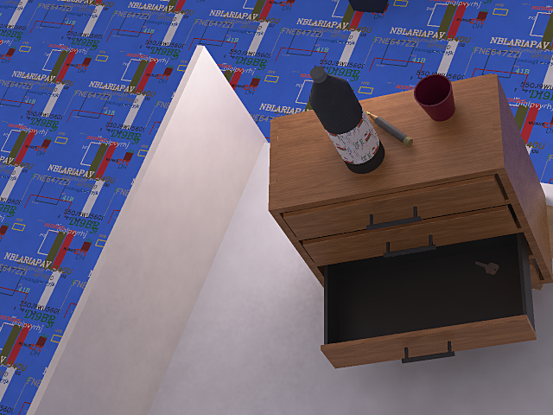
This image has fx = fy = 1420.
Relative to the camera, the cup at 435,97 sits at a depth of 3.0 m.
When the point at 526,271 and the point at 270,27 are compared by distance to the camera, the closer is the point at 526,271.
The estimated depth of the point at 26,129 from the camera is 5.2 m.
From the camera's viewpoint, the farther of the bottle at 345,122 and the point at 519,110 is the point at 519,110.
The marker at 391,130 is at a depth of 3.0 m.
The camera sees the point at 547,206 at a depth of 3.4 m.
